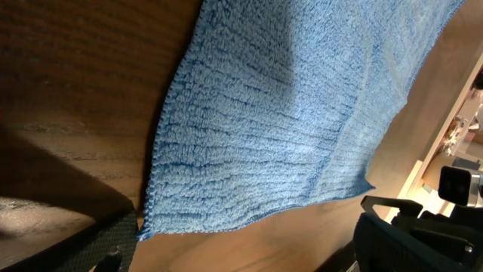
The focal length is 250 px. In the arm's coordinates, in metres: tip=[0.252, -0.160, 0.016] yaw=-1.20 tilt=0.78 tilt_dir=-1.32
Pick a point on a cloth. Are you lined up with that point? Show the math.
Cloth: pixel (299, 67)
Where the gripper would land, going straight down: (204, 192)
Offset right in the image ≈ 0.065 m
Offset up in the image ≈ 0.043 m
Image right, in the arm's axes = (cos(yaw), sin(yaw)) = (cos(-1.20), sin(-1.20)) = (0.362, -0.932)
Image up, in the arm's axes = (-sin(yaw), cos(yaw)) = (0.932, 0.362)
Move = offset right × image right + offset up × image up = 0.065 × (0.362, -0.932) + 0.043 × (0.932, 0.362) = (0.064, -0.045) m
Target = tip + move = (0.252, -0.160) + (0.064, -0.045) = (0.316, -0.205) m
Distance to move = √(0.064² + (-0.045)²) = 0.078 m
Lined up (within 0.02 m)? 0.078 ≥ 0.02, so no
